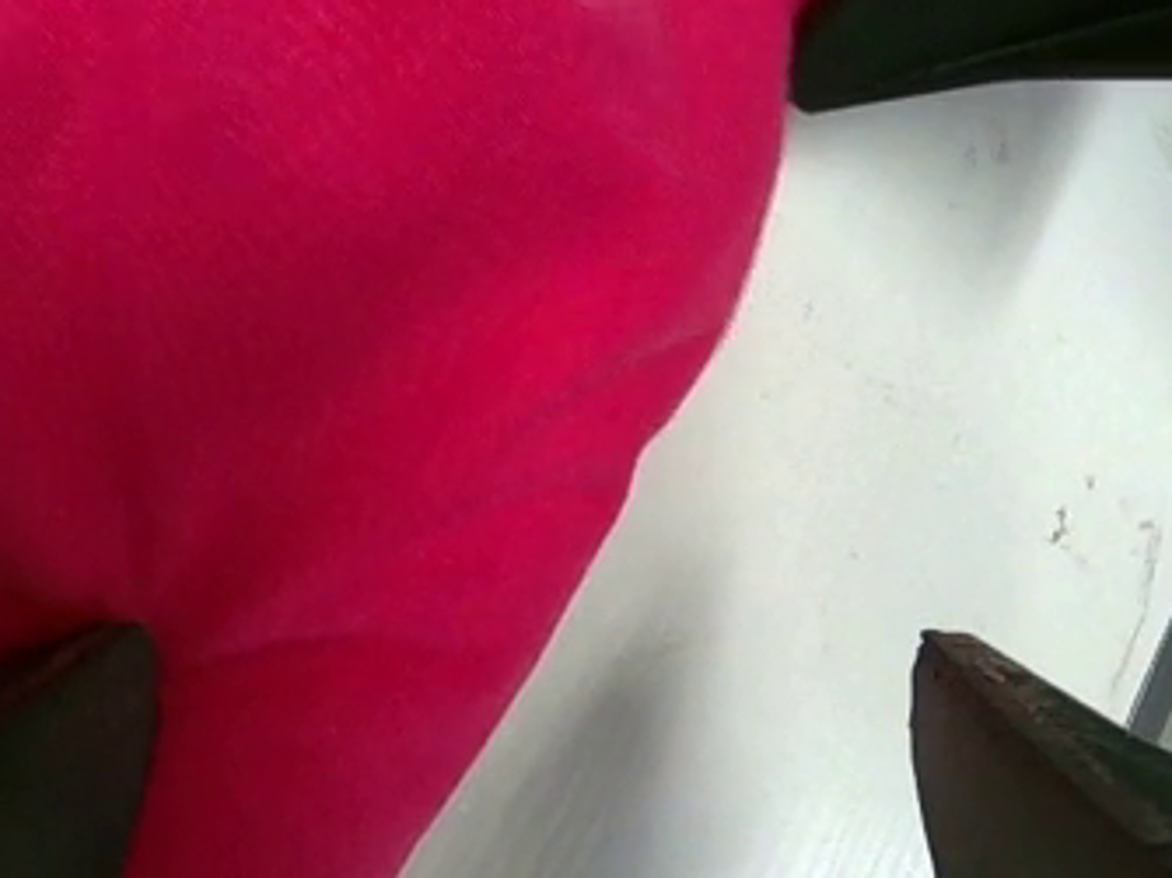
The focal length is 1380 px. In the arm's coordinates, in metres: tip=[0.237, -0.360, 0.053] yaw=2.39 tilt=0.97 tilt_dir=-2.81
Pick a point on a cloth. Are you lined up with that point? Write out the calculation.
Cloth: pixel (5, 180)
Going straight down, the gripper lands at: (450, 640)
Gap right in the picture ≈ -0.051 m
Gap up in the picture ≈ 0.048 m
Picture right, in the arm's axes = (cos(yaw), sin(yaw)) = (cos(2.39), sin(2.39)) = (-0.731, 0.683)
Picture up, in the arm's axes = (-sin(yaw), cos(yaw)) = (-0.683, -0.731)
Move = gap right * picture right + gap up * picture up = -0.051 * (-0.731, 0.683) + 0.048 * (-0.683, -0.731) = (0.004, -0.070) m
New position = tip + move = (0.237, -0.360) + (0.004, -0.070) = (0.241, -0.430) m
Distance to move = sqrt(0.004^2 + (-0.070)^2) = 0.070 m
Lined up (within 0.02 m)? 0.070 >= 0.02, so no
